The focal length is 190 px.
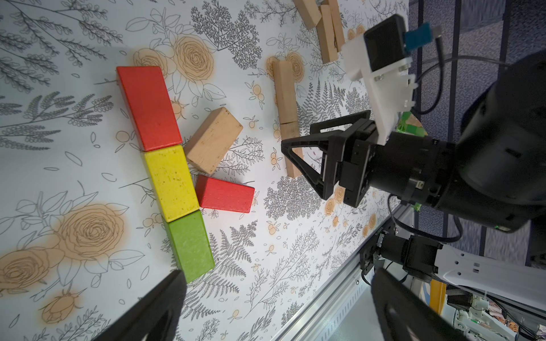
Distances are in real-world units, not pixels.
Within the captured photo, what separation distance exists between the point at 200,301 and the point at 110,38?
0.256 m

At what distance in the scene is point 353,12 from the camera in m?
0.369

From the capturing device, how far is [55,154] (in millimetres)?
141

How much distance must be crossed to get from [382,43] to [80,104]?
9.24 inches

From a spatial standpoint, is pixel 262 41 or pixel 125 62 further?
pixel 262 41

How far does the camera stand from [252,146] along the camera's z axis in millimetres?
249

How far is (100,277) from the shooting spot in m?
0.163

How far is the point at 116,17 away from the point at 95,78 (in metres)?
0.050

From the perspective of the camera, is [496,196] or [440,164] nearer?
[496,196]

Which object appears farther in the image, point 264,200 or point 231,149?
point 264,200

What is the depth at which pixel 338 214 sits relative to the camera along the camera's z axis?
1.292 feet

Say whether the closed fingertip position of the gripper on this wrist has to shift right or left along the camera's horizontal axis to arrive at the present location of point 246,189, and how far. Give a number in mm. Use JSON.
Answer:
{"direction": "left", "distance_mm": 33}

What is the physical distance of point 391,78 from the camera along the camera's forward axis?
15.4cm

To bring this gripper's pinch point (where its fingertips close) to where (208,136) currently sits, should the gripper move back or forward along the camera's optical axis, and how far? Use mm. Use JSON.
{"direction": "forward", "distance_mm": 87}

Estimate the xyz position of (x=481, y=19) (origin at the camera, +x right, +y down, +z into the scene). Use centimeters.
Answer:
(53.6, -36.7, 49.7)

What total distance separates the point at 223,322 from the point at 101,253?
0.532 feet

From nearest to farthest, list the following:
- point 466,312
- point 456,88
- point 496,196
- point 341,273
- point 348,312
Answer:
point 496,196 → point 341,273 → point 348,312 → point 456,88 → point 466,312

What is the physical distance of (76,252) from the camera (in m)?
0.153

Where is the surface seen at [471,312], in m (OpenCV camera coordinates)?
(1.024, 0.702, 0.996)

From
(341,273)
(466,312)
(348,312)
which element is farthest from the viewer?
(466,312)

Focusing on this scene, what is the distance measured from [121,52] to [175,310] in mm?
187

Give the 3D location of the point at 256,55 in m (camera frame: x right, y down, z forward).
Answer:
(-0.025, -0.134, 0.242)

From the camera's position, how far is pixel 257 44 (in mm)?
241

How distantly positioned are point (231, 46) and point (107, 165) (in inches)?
6.64

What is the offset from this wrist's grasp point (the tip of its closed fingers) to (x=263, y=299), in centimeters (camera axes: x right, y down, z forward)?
(-1.8, 12.9, 18.6)

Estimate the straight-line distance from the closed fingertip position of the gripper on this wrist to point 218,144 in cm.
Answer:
13.2

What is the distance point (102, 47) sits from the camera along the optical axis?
15.2cm
